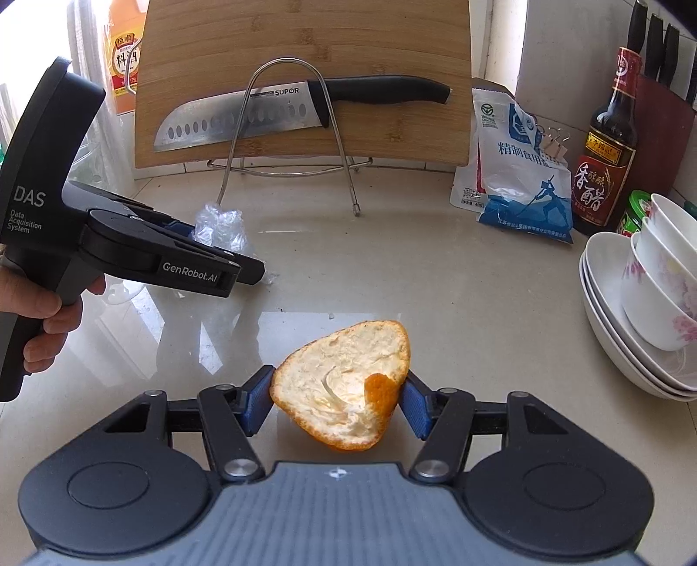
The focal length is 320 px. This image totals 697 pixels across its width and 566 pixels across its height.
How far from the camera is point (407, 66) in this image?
0.250 m

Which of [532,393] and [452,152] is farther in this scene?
[452,152]

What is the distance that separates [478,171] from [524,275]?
13.2 centimetres

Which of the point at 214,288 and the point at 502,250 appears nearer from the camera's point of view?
the point at 214,288

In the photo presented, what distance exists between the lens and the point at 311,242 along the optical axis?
28.2cm

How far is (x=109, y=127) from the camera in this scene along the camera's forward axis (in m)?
0.282

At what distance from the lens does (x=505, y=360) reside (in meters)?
0.198

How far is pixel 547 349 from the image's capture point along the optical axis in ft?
0.667

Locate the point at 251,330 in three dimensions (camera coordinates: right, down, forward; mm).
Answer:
(-60, 21, 215)

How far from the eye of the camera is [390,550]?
3.6 centimetres

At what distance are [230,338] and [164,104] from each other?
261mm

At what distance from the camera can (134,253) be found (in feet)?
0.389

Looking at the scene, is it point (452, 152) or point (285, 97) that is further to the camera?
point (452, 152)

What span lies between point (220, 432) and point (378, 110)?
298mm

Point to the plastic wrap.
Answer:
[220,222]

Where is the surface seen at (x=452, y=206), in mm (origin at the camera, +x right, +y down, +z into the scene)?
(126, -103, 333)

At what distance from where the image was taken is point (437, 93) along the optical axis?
0.242 meters

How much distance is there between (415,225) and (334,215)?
3.14 inches
